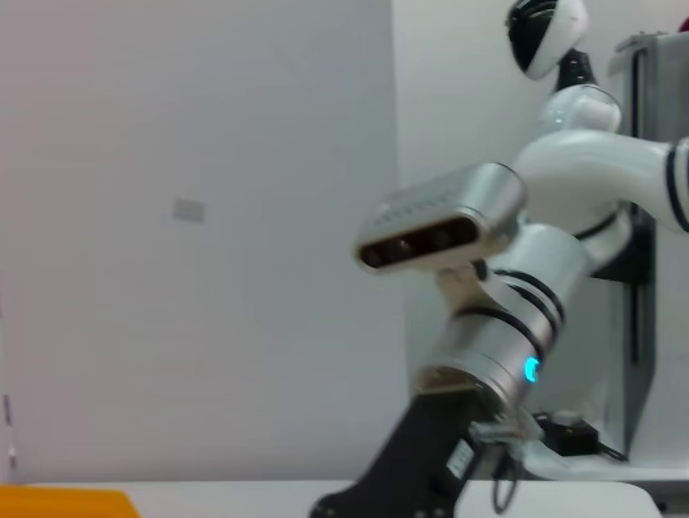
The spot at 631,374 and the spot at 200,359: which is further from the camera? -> The spot at 631,374 is further away.
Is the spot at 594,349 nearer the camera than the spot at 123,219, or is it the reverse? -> The spot at 123,219 is the nearer one.
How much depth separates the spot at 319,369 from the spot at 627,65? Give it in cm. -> Just about 113.3 cm.
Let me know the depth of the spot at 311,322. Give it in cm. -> 76.1 cm, roughly.
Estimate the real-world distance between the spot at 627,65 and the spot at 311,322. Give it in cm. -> 142.6 cm
